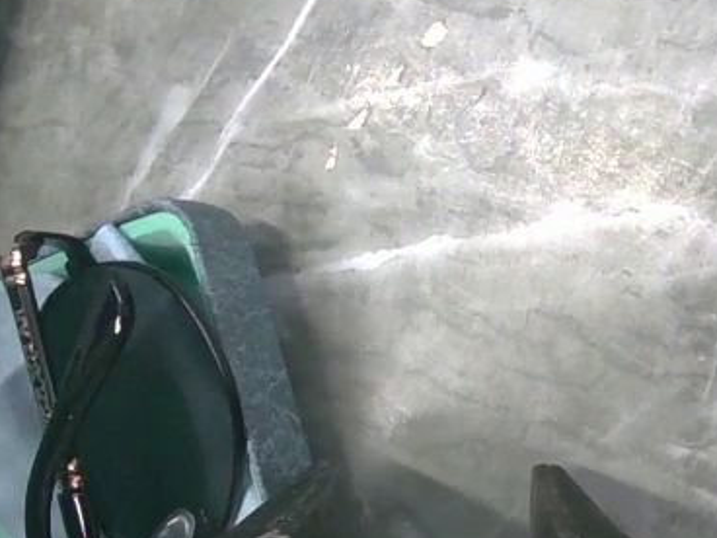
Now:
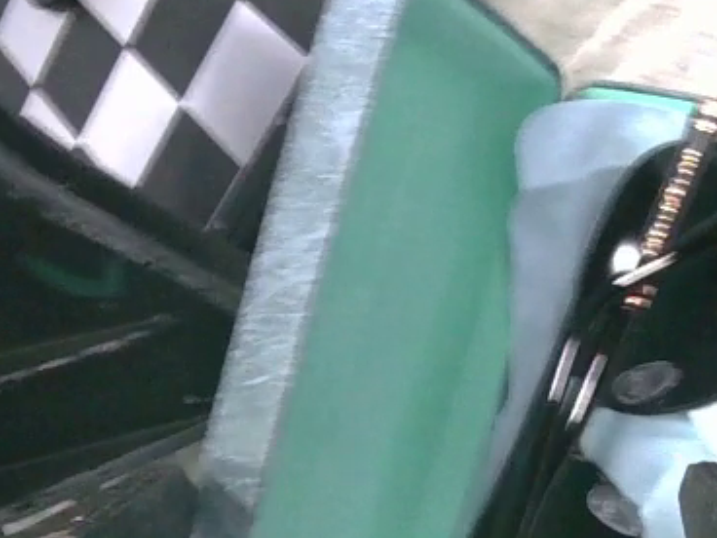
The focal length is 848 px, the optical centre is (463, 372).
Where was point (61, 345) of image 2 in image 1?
moved
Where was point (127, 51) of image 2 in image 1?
out of view
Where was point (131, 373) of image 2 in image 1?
moved
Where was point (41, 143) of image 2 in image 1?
out of view
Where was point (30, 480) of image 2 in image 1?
moved
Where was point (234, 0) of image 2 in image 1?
out of view
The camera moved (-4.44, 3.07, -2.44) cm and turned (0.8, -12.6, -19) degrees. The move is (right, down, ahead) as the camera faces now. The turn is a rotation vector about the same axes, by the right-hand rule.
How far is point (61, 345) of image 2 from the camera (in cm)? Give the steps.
In image 1: it moved, so can't triangulate
Depth ~ 15.2 cm
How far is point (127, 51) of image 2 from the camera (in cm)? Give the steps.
In image 1: out of view, so can't triangulate
Depth ~ 26.8 cm
